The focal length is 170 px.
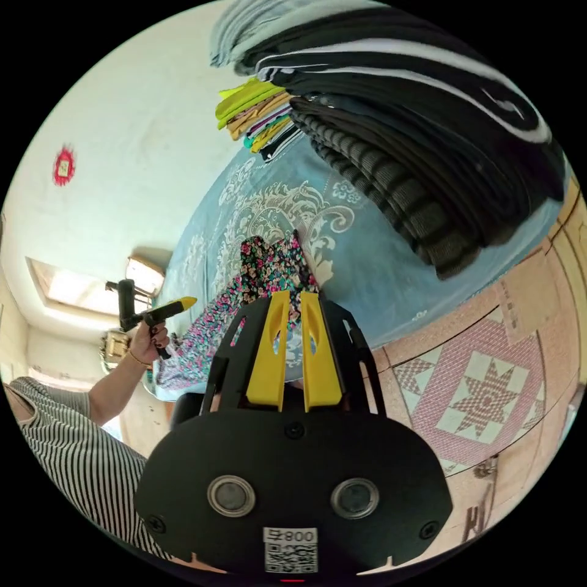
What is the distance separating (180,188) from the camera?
2.428 feet

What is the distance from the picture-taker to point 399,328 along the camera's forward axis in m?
0.218

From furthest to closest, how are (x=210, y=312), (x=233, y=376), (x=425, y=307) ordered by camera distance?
(x=210, y=312)
(x=425, y=307)
(x=233, y=376)

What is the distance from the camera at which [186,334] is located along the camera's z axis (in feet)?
1.602

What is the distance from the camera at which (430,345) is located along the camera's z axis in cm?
54.0

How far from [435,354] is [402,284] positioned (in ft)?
1.959

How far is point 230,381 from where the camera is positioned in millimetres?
63

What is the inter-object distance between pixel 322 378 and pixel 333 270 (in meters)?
0.171

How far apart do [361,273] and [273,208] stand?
0.254 m

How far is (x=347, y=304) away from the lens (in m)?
0.207

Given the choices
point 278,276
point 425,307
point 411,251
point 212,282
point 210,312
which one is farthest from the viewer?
point 212,282

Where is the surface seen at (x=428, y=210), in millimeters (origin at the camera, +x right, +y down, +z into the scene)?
(105, -70, 100)

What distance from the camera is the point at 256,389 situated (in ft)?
0.202

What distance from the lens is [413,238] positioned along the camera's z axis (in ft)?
0.451

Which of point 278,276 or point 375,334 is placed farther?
point 278,276

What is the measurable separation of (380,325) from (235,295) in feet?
0.885

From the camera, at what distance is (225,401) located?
5.6cm

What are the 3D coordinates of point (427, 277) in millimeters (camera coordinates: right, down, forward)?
(147, -25, 157)

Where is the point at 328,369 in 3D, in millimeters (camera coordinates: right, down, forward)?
(14, 30, 70)

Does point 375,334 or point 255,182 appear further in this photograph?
point 255,182

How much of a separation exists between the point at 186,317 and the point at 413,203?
71.8 centimetres

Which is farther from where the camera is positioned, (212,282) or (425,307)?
(212,282)

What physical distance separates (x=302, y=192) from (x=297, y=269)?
0.548 ft
